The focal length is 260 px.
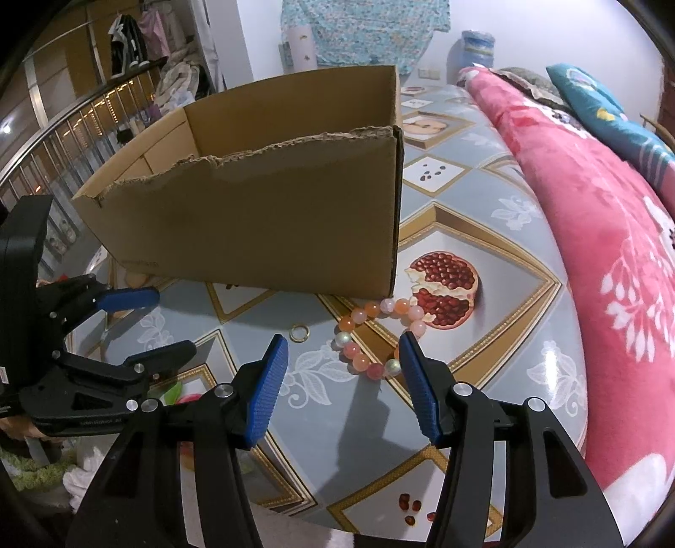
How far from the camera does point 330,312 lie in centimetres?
16.3

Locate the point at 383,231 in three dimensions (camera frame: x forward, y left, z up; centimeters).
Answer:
(11.5, -1.7, 2.1)

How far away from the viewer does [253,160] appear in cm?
9.2

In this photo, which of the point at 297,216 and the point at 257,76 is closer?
the point at 297,216

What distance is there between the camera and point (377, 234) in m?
0.12

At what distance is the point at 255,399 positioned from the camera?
73 millimetres

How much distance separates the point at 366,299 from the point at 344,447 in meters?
0.09

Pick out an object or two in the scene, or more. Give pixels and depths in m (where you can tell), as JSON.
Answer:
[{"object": "open cardboard box", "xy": [261, 228], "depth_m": 0.125}, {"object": "pink blanket", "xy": [611, 253]}, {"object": "table", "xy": [485, 236], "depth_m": 0.172}, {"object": "small gold ring", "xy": [299, 332]}]

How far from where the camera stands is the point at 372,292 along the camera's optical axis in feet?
0.52

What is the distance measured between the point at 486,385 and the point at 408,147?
27.6 centimetres

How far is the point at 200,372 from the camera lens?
14.5 cm

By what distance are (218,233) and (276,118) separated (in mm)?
215

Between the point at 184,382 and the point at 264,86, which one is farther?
the point at 264,86

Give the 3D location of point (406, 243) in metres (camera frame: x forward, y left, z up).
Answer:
(0.191, -0.046, 0.025)

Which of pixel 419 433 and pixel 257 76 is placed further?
pixel 257 76

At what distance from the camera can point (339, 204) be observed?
10.6 centimetres

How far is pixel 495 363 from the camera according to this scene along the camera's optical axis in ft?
0.39

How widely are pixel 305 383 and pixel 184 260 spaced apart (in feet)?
0.41
